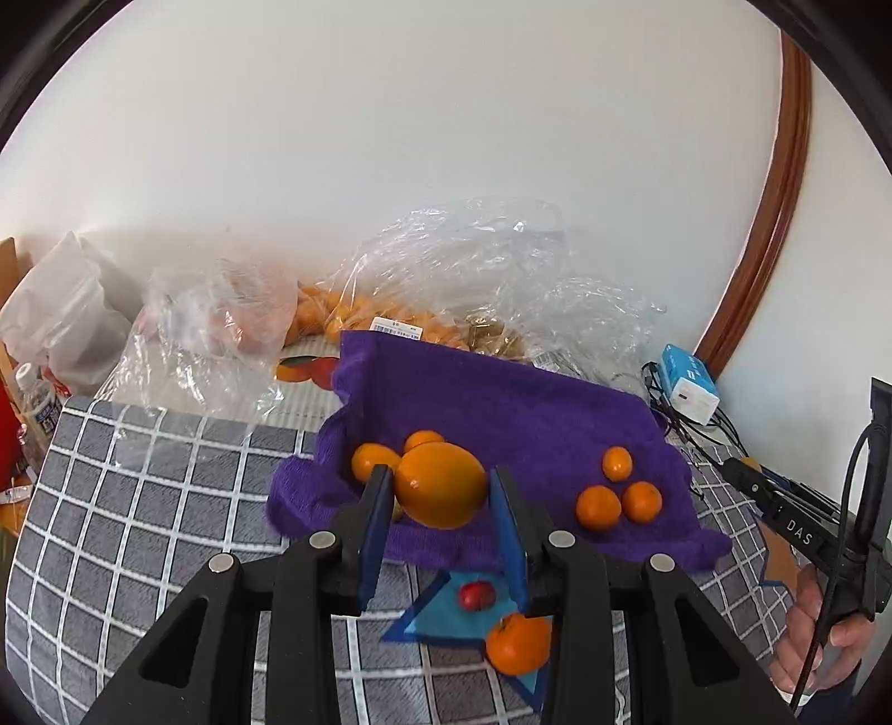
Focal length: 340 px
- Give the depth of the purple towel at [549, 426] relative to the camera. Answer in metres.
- 0.343 m
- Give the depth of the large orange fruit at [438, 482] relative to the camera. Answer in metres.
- 0.108 m
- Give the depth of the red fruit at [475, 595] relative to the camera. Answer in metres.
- 0.182 m
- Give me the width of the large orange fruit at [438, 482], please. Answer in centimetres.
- 3.2 cm
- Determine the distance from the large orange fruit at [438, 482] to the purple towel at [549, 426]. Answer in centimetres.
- 26.1 cm
